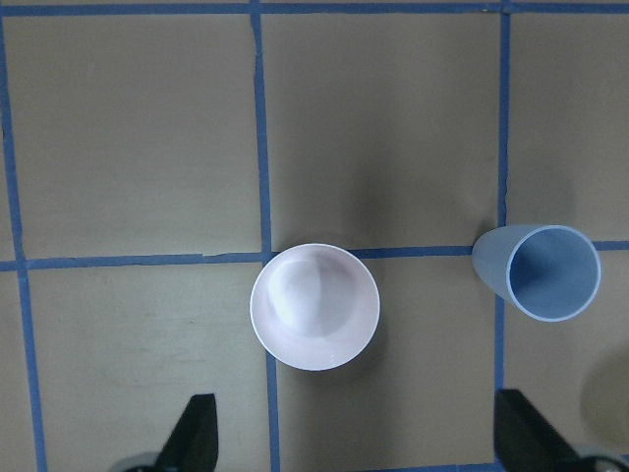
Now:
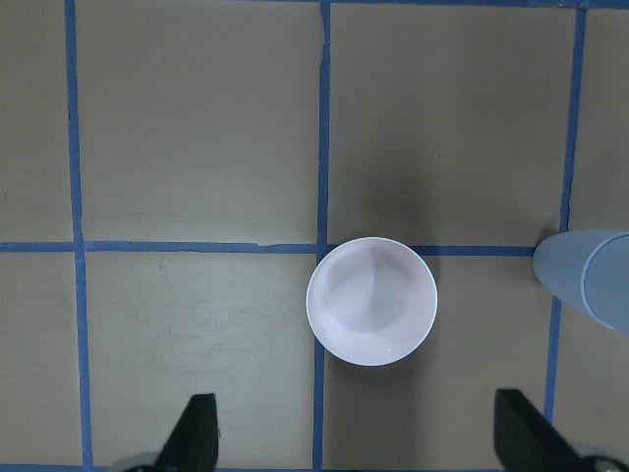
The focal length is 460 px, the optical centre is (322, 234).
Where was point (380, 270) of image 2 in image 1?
[326, 275]
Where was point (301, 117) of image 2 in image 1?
[239, 127]
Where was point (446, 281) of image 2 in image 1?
[390, 282]
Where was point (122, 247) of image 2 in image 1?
[65, 264]
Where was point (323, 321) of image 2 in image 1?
[271, 328]
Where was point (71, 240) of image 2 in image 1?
[12, 259]
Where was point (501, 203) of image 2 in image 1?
[441, 203]
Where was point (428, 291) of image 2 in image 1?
[371, 294]
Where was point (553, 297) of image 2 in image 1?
[496, 293]
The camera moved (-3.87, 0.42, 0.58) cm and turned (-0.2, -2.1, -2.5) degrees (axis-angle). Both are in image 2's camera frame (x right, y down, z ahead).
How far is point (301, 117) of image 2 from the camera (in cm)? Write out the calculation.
In image 1: (239, 127)
Lens distortion: small
With the camera's turn undone = (239, 127) rotated by (0.2, 2.1, 2.5) degrees = (261, 123)
Shift in x = 261 − 301 = -40 px
Pixels from centre = 261 − 322 = -61 px
Depth = (focal length × move right − pixels from centre × move ahead) ÷ shift = (460 × (-3.87) − (-61) × 0.58) ÷ (-40) = (-1780.2 − (-35.38)) ÷ (-40) = -1744.82 ÷ (-40) = 43.6 cm
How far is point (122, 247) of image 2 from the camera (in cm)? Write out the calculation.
In image 1: (65, 264)
Lens distortion: small
With the camera's turn undone = (65, 264) rotated by (0.2, 2.1, 2.5) degrees = (86, 251)
Shift in x = 86 − 122 = -36 px
Pixels from centre = 86 − 322 = -236 px
Depth = (focal length × move right − pixels from centre × move ahead) ÷ shift = (460 × (-3.87) − (-236) × 0.58) ÷ (-36) = (-1780.2 − (-136.88)) ÷ (-36) = -1643.32 ÷ (-36) = 45.6 cm
